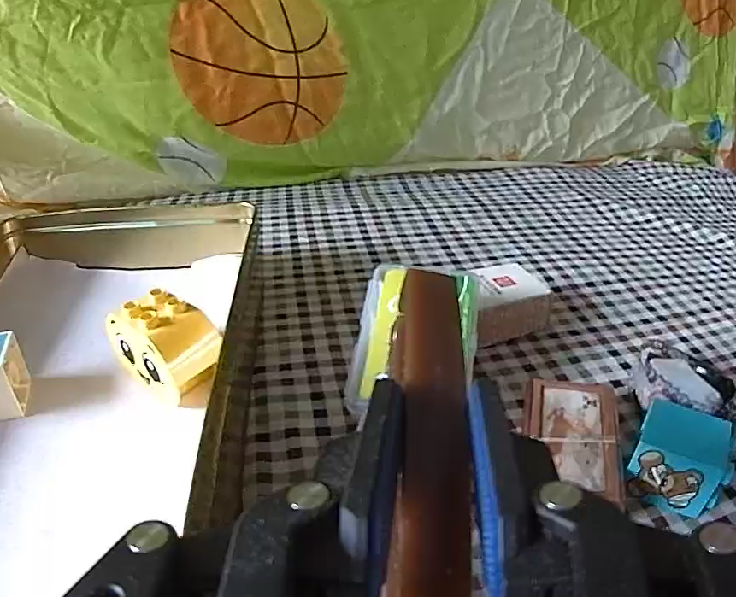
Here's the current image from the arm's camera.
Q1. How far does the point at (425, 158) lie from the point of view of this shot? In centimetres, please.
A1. 50.3 centimetres.

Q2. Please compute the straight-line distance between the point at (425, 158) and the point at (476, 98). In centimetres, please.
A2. 7.9 centimetres.

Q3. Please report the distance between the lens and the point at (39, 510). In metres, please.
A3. 0.171 metres.

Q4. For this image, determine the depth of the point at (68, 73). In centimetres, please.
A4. 36.0 centimetres.

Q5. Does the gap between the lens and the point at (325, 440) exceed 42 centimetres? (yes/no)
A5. No.

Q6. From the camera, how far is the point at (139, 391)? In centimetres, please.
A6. 23.9 centimetres.

